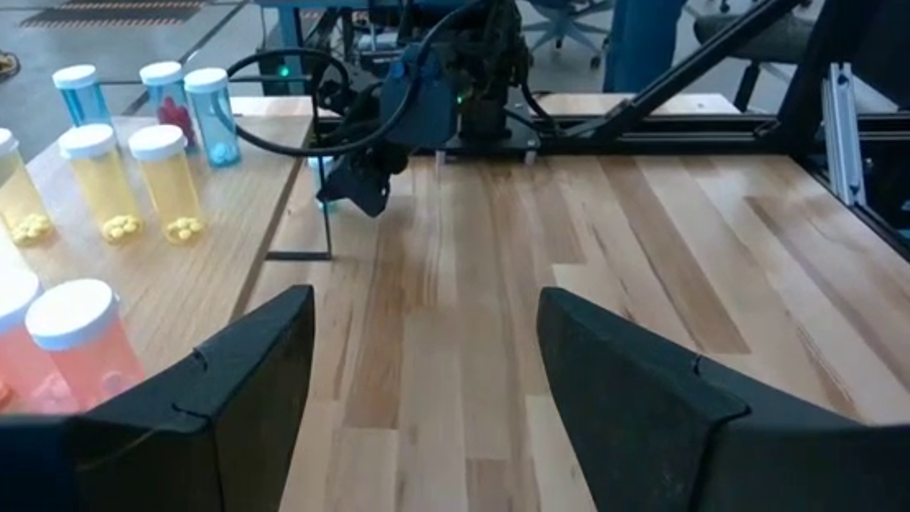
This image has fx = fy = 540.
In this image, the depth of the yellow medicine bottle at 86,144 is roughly 27 cm.
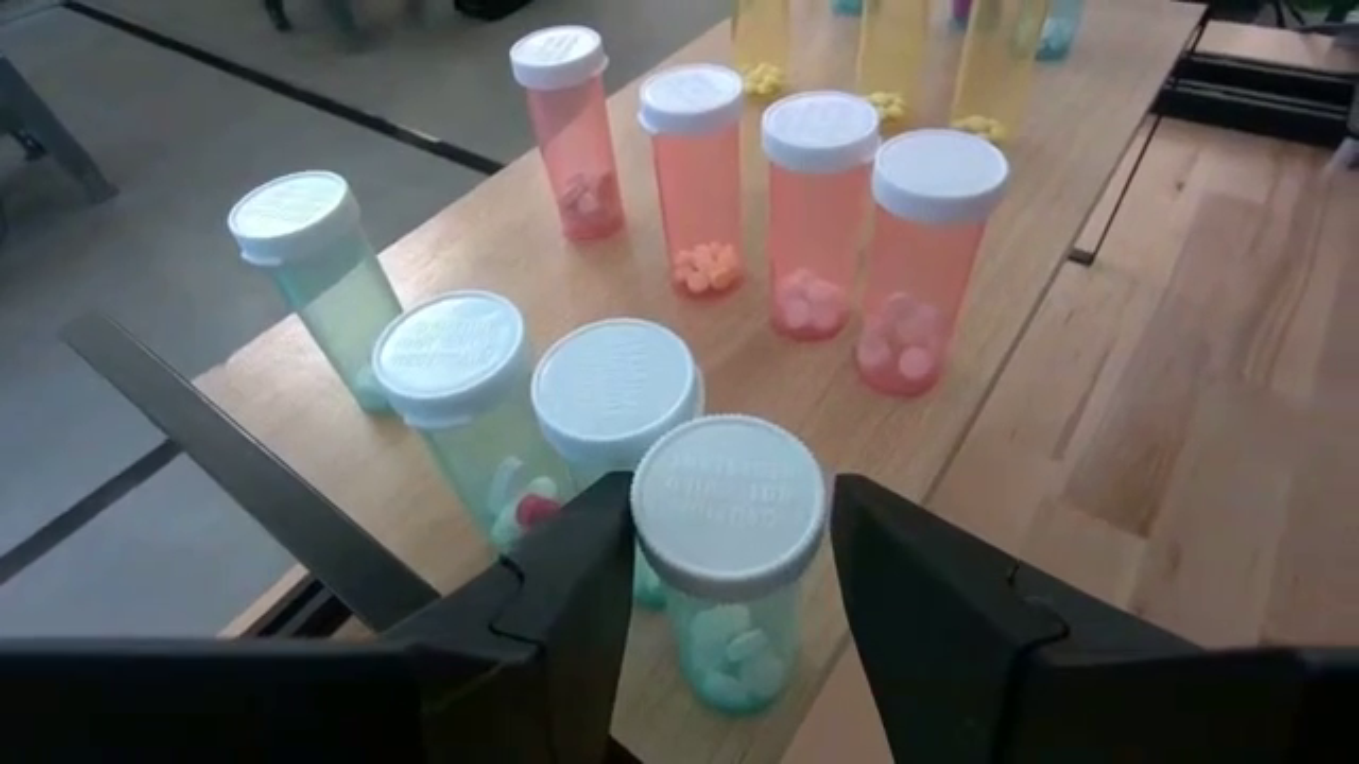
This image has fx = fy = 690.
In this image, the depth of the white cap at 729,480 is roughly 9 cm.
